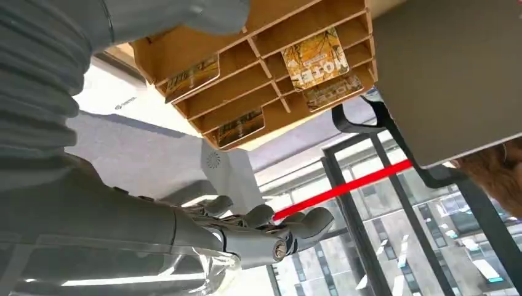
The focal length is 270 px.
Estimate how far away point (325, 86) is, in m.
0.268
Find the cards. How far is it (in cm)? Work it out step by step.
Pixel: (314, 58)
Edges: (287, 70), (342, 49)
Size in the image = √((342 - 287)² + (70 - 49)²) = 59 px
Actual size ≈ 5.4 cm
Depth = focal length × actual size / size in the image = 270 × 5.4 / 59 = 24.7 cm
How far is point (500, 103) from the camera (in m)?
0.240
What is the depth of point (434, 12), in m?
0.329
